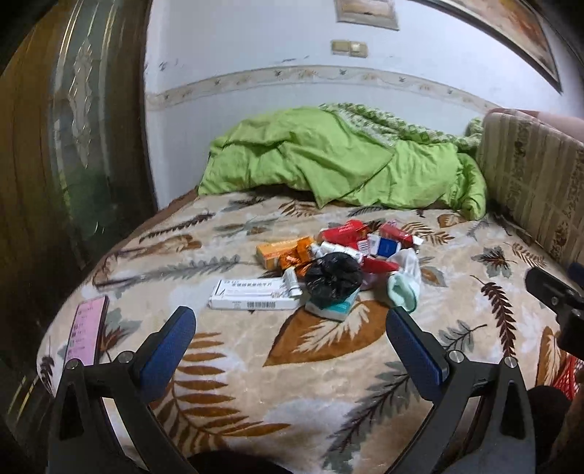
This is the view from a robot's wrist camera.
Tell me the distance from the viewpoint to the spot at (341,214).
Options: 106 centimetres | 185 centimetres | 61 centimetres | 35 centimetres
61 centimetres
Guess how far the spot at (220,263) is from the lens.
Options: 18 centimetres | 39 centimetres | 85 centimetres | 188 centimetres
39 centimetres
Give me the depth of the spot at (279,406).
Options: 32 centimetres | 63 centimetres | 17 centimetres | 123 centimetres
17 centimetres
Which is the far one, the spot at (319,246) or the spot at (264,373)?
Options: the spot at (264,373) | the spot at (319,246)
the spot at (319,246)
